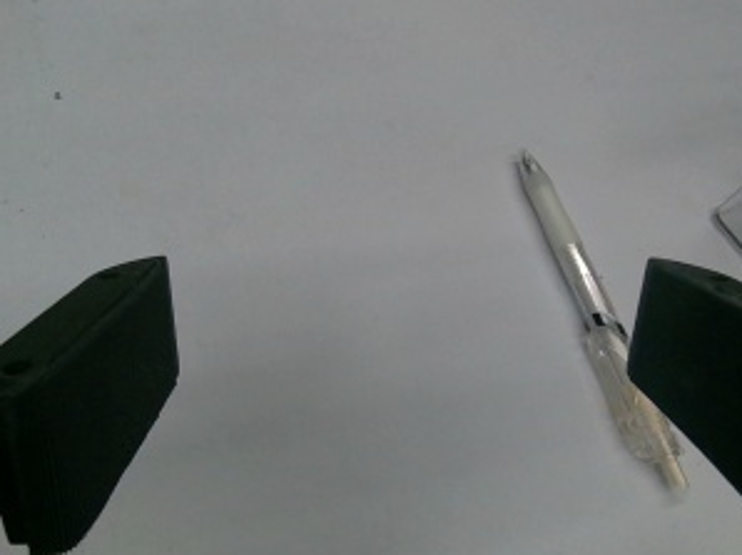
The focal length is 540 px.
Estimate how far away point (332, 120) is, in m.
0.25
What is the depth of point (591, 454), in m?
0.19
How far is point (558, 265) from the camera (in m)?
0.23
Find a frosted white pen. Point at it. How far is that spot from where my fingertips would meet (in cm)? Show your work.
Where the fingertips would meet: pixel (416, 288), depth ~ 11.2 cm
Frosted white pen: pixel (646, 431), depth ~ 18.8 cm
Ahead = object depth - fingertip depth = 18.8 - 11.2 = 7.6 cm
Right of the fingertips ~ 8.7 cm
Down from the fingertips ~ 5.1 cm
Distance = sqrt(ahead**2 + right**2 + down**2) = sqrt(7.6**2 + 8.7**2 + 5.1**2) = 12.6 cm
